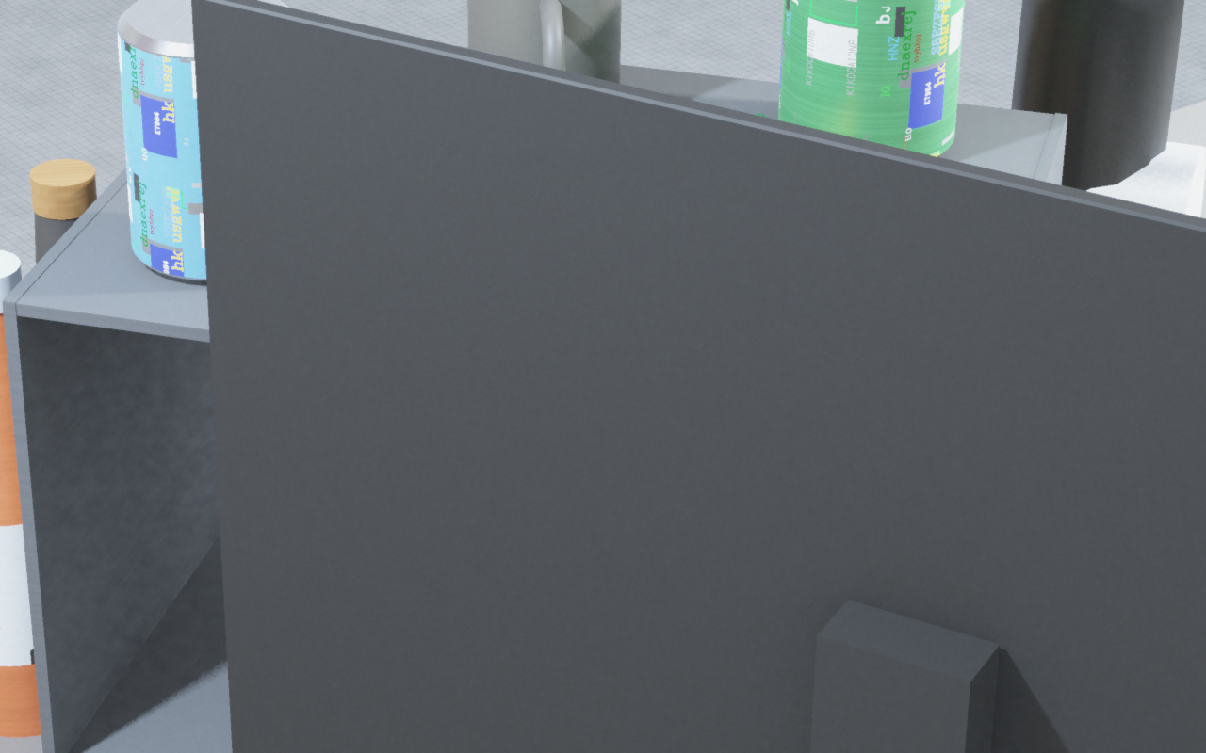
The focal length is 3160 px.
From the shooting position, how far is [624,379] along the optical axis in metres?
1.076

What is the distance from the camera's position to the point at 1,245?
362.6cm

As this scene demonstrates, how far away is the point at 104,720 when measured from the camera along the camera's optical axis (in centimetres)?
147.2

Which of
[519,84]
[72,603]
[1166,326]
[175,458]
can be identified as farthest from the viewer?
[175,458]

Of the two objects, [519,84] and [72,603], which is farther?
[72,603]

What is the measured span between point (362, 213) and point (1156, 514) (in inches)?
11.65

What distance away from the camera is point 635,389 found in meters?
1.075

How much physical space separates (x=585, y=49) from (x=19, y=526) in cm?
33.5

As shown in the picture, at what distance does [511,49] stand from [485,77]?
15.69 inches

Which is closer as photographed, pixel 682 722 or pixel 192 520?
pixel 682 722

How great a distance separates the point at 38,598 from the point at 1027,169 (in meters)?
0.486

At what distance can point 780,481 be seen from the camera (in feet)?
3.483

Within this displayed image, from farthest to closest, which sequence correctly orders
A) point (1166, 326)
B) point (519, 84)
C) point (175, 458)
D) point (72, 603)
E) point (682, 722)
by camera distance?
point (175, 458) → point (72, 603) → point (682, 722) → point (519, 84) → point (1166, 326)

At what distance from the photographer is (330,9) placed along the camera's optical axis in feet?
13.950

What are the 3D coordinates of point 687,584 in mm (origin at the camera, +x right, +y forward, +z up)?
(29, 1101, -72)

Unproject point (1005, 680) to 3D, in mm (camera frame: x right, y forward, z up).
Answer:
(134, 1052, -101)

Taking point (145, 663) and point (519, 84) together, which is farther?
point (145, 663)

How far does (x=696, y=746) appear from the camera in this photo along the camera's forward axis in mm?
1131

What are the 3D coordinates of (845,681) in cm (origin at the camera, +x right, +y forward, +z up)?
(8.1, 105.0, -10.1)

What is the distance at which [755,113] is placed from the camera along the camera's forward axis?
1.501 metres

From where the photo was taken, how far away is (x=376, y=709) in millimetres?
1202

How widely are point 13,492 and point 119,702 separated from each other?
0.133 m

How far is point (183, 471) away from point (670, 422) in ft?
1.737
